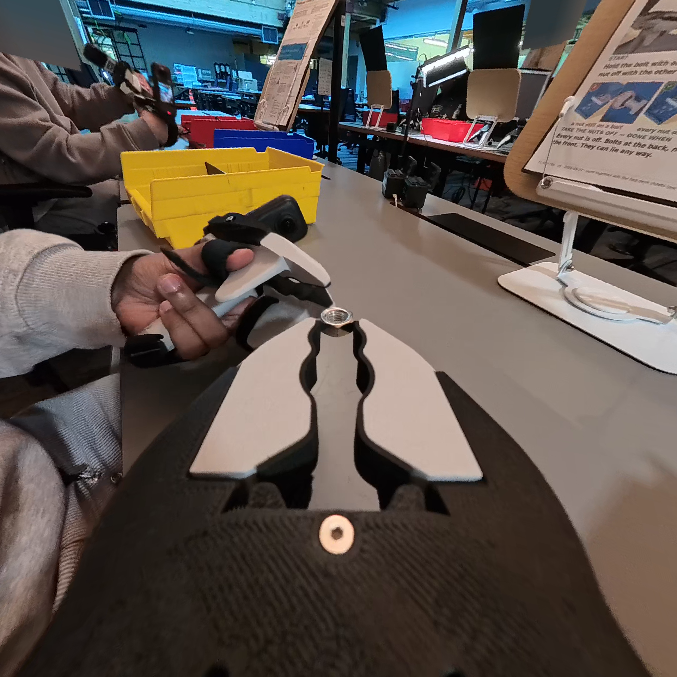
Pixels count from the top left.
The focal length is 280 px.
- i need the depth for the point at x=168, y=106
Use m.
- I'd say 0.783 meters.
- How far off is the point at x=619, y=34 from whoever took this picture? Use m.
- Estimated at 0.291 meters.
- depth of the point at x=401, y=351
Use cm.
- Somewhere near 10.6 centimeters.
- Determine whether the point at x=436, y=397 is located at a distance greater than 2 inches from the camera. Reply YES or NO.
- YES
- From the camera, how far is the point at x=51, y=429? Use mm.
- I'd estimate 282 millimeters.
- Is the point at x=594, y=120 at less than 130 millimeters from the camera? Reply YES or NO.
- NO
